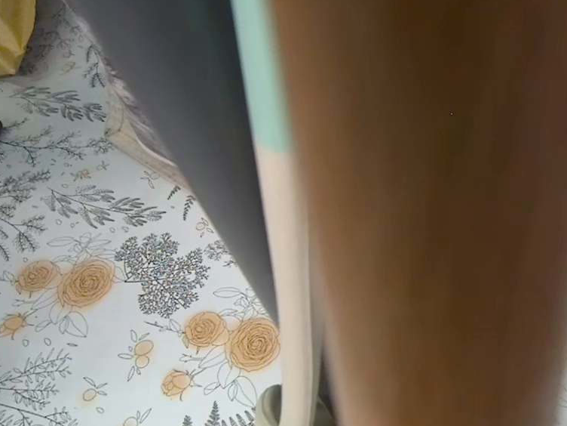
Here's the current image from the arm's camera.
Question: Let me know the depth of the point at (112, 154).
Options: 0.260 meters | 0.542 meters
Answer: 0.542 meters

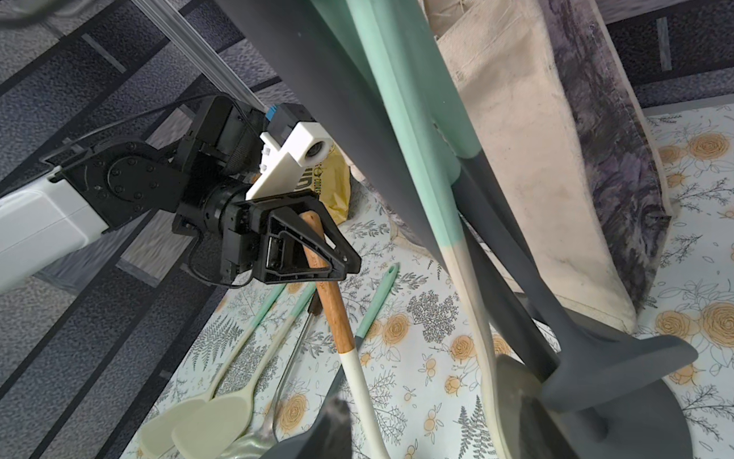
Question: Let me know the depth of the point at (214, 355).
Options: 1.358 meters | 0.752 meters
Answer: 0.752 meters

